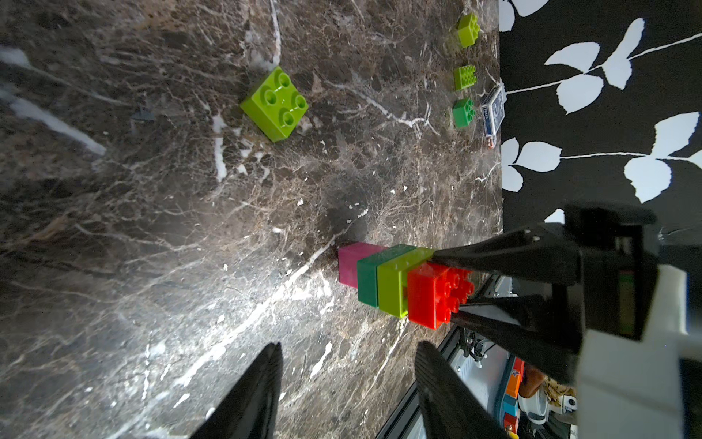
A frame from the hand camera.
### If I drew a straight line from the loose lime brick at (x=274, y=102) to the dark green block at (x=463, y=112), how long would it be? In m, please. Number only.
0.349

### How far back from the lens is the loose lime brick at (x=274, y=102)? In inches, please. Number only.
6.1

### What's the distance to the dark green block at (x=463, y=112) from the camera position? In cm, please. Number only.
39.8

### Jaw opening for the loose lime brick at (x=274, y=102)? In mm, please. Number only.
36

